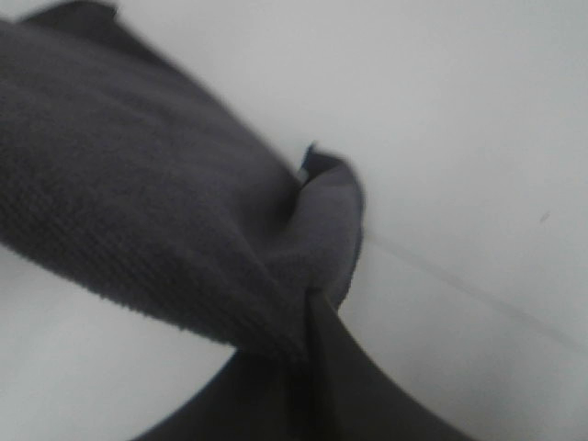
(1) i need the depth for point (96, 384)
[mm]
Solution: Roughly 309 mm.
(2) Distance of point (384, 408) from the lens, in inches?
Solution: Somewhere near 2.7 in.
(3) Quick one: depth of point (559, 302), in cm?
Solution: Its depth is about 38.6 cm.
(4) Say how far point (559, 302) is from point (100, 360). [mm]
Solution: I get 360 mm.
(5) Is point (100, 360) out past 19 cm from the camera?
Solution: Yes.
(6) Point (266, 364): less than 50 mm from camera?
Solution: No.
